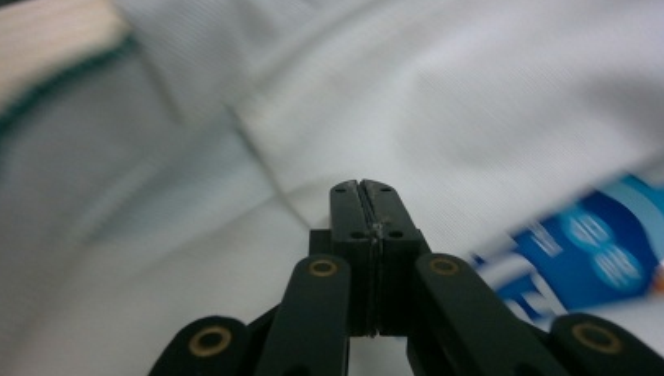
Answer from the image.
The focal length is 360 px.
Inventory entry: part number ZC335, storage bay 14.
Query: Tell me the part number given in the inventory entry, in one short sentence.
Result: The part number is ZC335.
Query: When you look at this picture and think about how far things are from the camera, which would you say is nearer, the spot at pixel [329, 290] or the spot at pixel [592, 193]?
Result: The spot at pixel [329, 290]
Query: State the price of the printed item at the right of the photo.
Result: Can't tell from the photo.
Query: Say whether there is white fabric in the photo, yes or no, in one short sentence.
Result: Yes, there is white fabric in the photo.
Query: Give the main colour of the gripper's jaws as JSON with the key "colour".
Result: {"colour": "black"}
